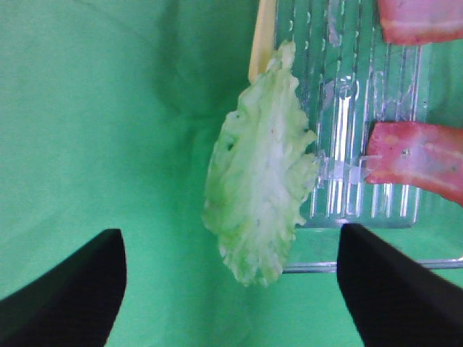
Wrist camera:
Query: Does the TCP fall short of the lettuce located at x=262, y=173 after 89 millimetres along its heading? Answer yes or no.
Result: No.
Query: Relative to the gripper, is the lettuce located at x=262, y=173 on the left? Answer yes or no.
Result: No.
